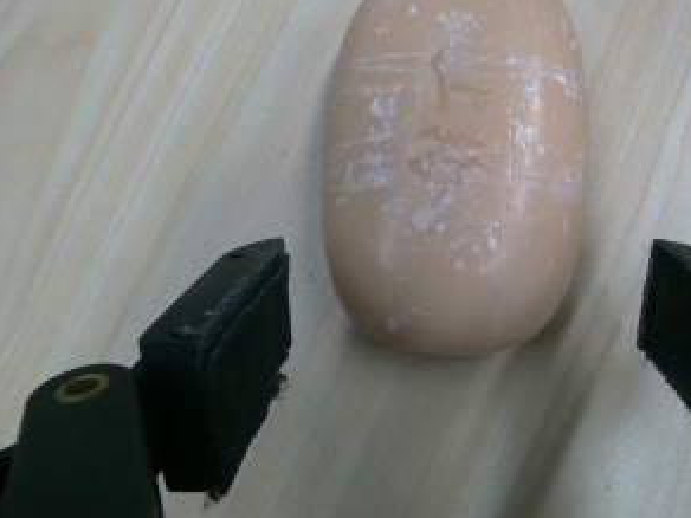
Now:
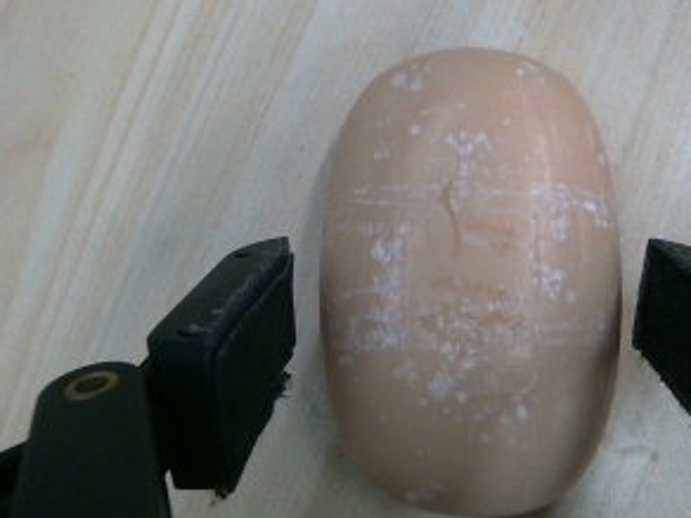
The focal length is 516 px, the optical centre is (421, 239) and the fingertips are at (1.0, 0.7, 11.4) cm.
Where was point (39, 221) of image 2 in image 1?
[78, 107]
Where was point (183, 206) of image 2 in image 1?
[206, 98]
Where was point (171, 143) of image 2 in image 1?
[200, 44]
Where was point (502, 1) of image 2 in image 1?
out of view
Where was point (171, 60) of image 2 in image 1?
out of view
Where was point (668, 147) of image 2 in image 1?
[640, 59]
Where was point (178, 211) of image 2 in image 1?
[202, 102]
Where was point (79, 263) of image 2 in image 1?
[111, 143]
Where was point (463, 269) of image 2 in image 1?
[447, 121]
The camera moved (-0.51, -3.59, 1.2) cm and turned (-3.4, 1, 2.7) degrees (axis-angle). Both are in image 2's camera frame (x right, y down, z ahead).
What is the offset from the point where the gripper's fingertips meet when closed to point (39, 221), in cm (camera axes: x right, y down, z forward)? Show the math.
Match in image 1: (78, 107)
Lens distortion: small
Without the rotation = (78, 107) rotated by (3.4, -1, -2.7) degrees = (52, 89)
Disparity in y = 89 - 221 = -132 px
Pixels from centre = 89 - 239 = -150 px
Depth = (focal length * move down - pixels from centre * move ahead) / disparity = (516 * (-3.59) - (-150) * 1.2) / (-132) = (-1852.44 - (-180)) / (-132) = -1672.44 / (-132) = 12.7 cm
Right of the camera = (x - centre x) * depth / focal length = (39 - 421) * 12.7 / 516 = -9.4 cm
Down from the camera = (y - centre y) * depth / focal length = (221 - 239) * 12.7 / 516 = -0.4 cm
Offset = (right, down, depth) - fingertips = (-9.4, -0.4, 12.7) - (1.0, 0.7, 11.4) = (-10.4, -1.1, 1.3) cm
Would closing now pinch that exact spot? no
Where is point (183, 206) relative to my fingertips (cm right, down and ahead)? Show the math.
Match in image 1: (206, 98)
Lens distortion: small
Without the rotation = (206, 98) rotated by (3.4, -1, -2.7) degrees = (184, 74)
Disparity in y = 74 - 206 = -132 px
Pixels from centre = 74 - 239 = -165 px
Depth = (focal length * move down - pixels from centre * move ahead) / disparity = (516 * (-3.59) - (-165) * 1.2) / (-132) = (-1852.44 - (-198)) / (-132) = -1654.44 / (-132) = 12.5 cm
Right of the camera = (x - centre x) * depth / focal length = (183 - 421) * 12.5 / 516 = -5.8 cm
Down from the camera = (y - centre y) * depth / focal length = (206 - 239) * 12.5 / 516 = -0.8 cm
Offset = (right, down, depth) - fingertips = (-5.8, -0.8, 12.5) - (1.0, 0.7, 11.4) = (-6.8, -1.5, 1.1) cm
Would closing now pinch that exact spot? no
